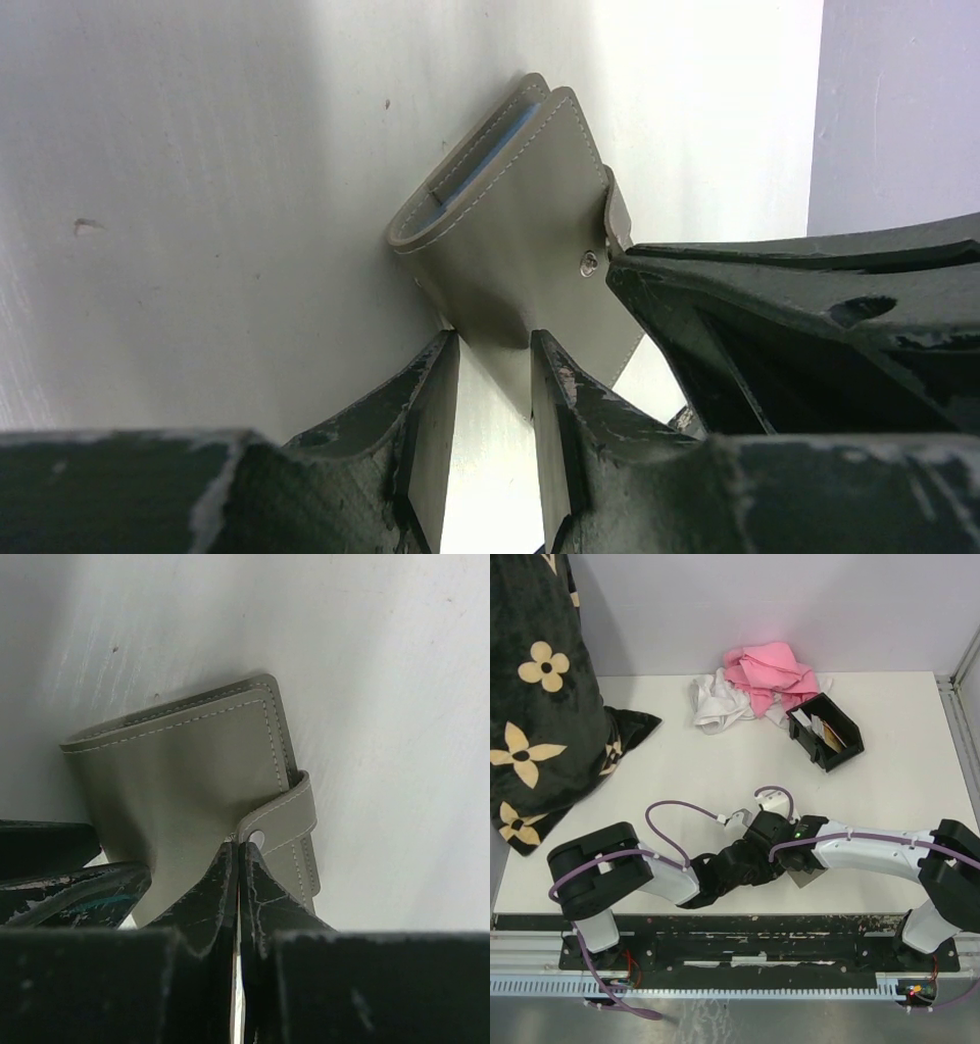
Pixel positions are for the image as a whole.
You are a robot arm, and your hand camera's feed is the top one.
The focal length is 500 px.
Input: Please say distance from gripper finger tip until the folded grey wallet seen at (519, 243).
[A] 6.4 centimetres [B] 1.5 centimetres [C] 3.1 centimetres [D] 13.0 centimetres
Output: C
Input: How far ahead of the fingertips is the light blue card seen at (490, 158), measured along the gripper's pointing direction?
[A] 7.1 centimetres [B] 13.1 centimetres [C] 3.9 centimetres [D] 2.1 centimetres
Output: C
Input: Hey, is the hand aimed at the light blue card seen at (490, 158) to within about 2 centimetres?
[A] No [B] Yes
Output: A
